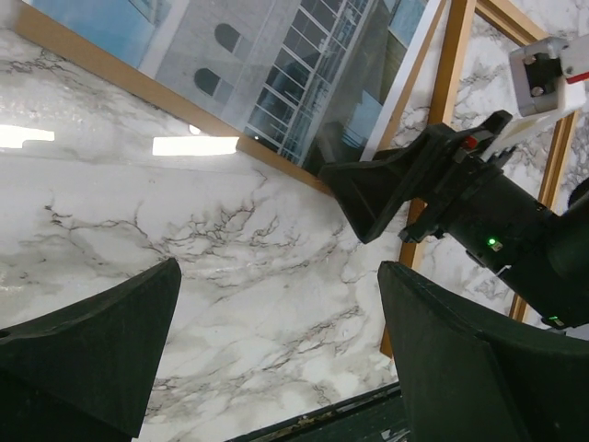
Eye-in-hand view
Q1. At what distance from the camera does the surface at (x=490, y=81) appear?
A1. around 460 millimeters

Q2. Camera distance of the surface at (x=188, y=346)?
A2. around 301 millimeters

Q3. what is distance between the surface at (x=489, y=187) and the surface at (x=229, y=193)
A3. around 193 millimeters

